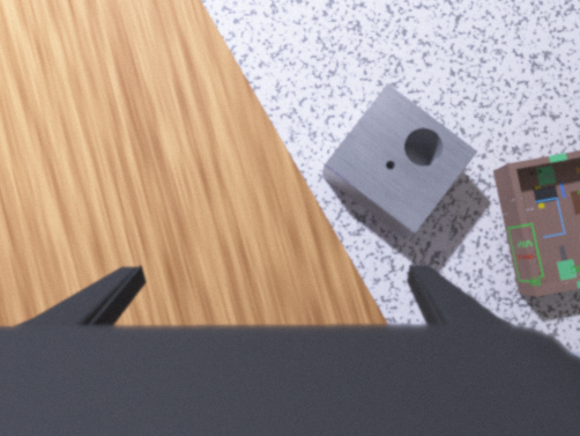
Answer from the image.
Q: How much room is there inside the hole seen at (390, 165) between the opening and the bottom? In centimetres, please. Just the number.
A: 1.1
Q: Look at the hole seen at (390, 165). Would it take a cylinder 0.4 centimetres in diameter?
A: Yes
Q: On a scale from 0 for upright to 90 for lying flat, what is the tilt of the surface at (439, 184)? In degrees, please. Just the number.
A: 90
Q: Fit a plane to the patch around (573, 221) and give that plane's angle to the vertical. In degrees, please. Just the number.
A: 90
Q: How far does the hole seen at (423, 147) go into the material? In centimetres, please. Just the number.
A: 2.5
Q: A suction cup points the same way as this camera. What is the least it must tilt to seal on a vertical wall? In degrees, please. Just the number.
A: 82
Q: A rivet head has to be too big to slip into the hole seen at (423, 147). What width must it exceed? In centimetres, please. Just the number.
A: 2.4
